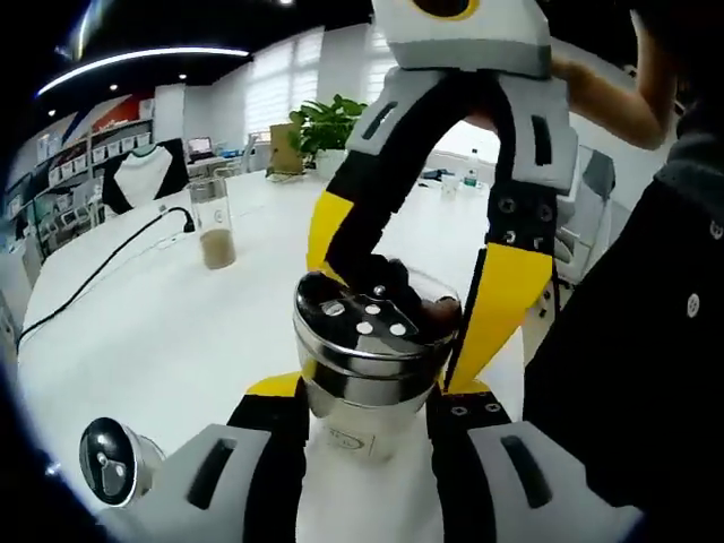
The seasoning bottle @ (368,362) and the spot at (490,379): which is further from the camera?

The spot at (490,379) sits farther back.

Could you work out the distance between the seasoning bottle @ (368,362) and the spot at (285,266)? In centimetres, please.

I get 27.8 cm.

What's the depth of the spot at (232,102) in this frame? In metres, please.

3.017 m from the camera.

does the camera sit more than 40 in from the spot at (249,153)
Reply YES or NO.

YES

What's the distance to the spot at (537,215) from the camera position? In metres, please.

Roughly 0.056 m.

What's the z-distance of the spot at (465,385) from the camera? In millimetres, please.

60 mm or so.

